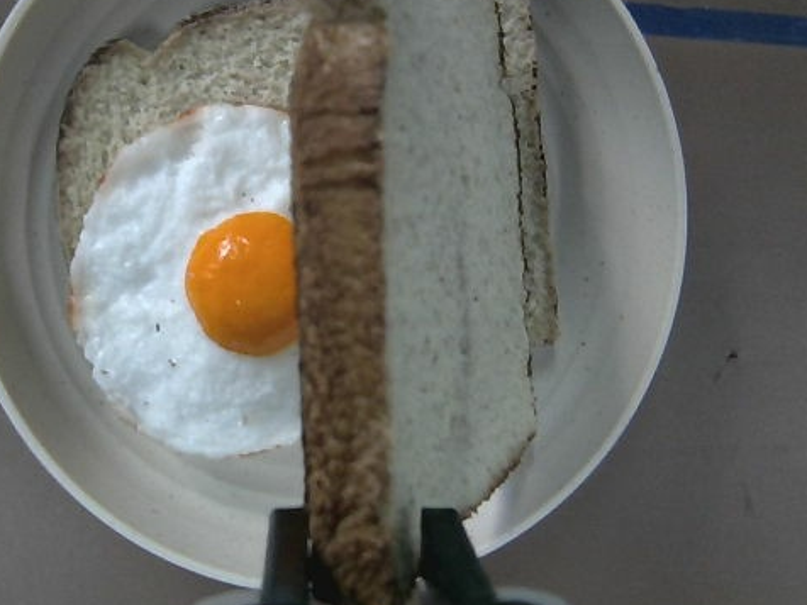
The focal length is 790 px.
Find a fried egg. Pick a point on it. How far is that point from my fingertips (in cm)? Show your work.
Where the fingertips would meet: pixel (364, 556), depth ≈ 16.0 cm
Fried egg: pixel (185, 260), depth ≈ 19.9 cm
Forward = object depth - fingertip depth = 19.9 - 16.0 = 3.9 cm
Right of the fingertips ≈ -4.2 cm
Down from the fingertips ≈ -6.1 cm
Distance = sqrt(forward^2 + right^2 + down^2) = sqrt(3.9^2 + (-4.2)^2 + (-6.1)^2) = 8.4 cm
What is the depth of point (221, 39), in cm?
20.8
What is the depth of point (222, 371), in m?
0.202
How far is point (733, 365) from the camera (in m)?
0.264
